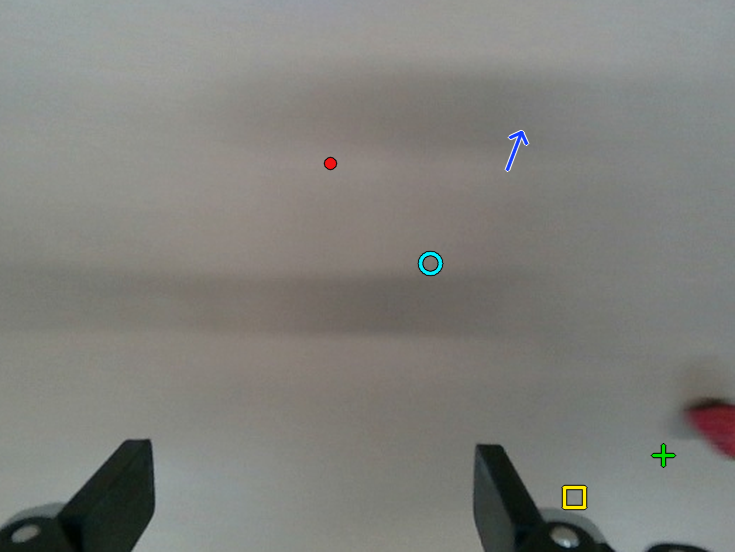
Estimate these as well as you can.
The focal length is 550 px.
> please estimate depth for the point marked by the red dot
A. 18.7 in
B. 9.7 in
B. 9.7 in
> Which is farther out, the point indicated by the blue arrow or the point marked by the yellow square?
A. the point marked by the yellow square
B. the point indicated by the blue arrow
A. the point marked by the yellow square
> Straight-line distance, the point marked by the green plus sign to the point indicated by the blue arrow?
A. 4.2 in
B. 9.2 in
B. 9.2 in
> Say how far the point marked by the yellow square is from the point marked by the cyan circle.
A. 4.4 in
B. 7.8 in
B. 7.8 in
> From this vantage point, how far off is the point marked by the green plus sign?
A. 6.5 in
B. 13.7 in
B. 13.7 in
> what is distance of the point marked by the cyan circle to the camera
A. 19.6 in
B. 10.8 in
B. 10.8 in
